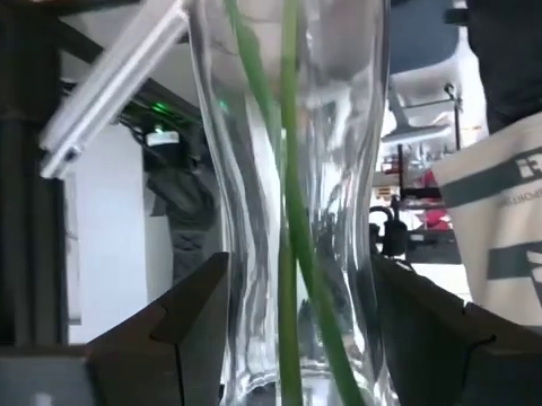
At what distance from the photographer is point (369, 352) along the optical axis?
8.7cm

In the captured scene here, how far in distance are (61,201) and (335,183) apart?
20.2 cm

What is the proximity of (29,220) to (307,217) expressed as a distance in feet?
0.62

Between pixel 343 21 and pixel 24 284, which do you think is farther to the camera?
pixel 24 284

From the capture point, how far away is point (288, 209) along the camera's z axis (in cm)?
9.1

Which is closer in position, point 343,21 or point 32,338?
point 343,21

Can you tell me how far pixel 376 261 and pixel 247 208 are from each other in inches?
1.49

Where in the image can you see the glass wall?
[242,283]

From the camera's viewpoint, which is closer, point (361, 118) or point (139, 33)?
point (361, 118)

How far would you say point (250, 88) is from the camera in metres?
0.10

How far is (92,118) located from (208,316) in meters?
0.19

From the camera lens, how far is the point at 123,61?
0.21m

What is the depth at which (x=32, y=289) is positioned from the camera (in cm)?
20.2

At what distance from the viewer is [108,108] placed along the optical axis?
0.723ft

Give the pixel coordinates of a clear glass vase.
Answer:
(297, 203)

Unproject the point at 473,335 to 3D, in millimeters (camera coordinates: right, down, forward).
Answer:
(34, 22, 61)

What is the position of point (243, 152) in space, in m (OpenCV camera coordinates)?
(-0.007, -0.013, 0.094)

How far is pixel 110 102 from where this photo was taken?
218 millimetres

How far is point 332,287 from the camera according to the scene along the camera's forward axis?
0.09 metres
